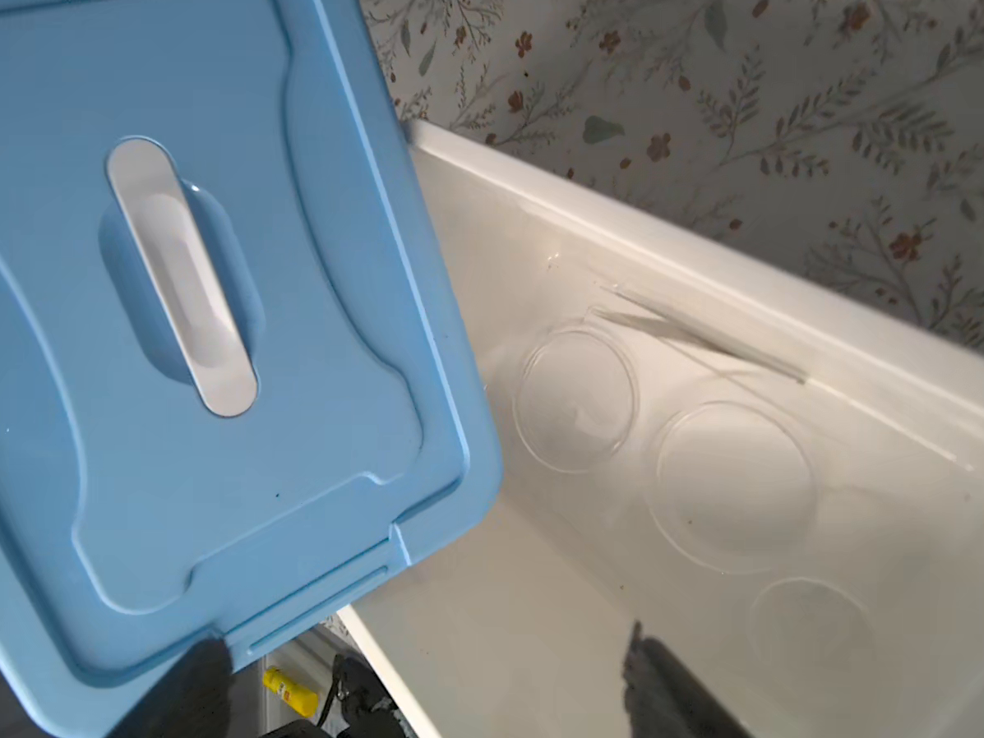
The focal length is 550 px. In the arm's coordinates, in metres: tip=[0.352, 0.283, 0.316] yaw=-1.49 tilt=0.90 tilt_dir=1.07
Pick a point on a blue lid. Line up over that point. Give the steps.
Blue lid: at (37, 103)
Going straight down, the gripper lands at: (818, 442)
Gap right in the image ≈ -0.146 m
Gap up in the image ≈ 0.124 m
Image right, in the arm's axes = (cos(yaw), sin(yaw)) = (cos(-1.49), sin(-1.49)) = (0.081, -0.997)
Image up, in the arm's axes = (-sin(yaw), cos(yaw)) = (0.997, 0.081)
Move = gap right · image right + gap up · image up = -0.146 · (0.081, -0.997) + 0.124 · (0.997, 0.081) = (0.112, 0.156) m
Goal = tip + move = (0.352, 0.283) + (0.112, 0.156) = (0.464, 0.439) m
Length of the move = √(0.112² + 0.156²) = 0.192 m
Already lined up (within 0.02 m)? 0.192 ≥ 0.02, so no
